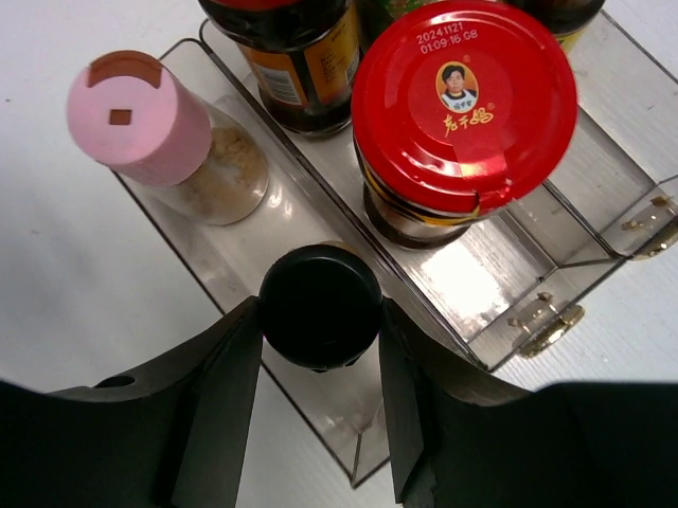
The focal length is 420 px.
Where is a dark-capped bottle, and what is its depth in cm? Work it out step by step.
Pixel: (320, 302)
Endpoints: (275, 262), (364, 351)
Size in the image = √((364 − 275)² + (351 − 262)²) = 126 px
True size ≈ 4.1 cm
Distance from the camera = focal length × true size ÷ size in the image = 420 × 4.1 ÷ 126 = 13.7 cm
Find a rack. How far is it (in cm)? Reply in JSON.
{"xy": [482, 280], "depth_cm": 24.9}
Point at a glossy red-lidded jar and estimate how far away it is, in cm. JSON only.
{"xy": [464, 101], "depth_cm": 11.9}
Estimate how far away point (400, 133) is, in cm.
12.0
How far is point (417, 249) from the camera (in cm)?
24.7
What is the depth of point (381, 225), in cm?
22.9
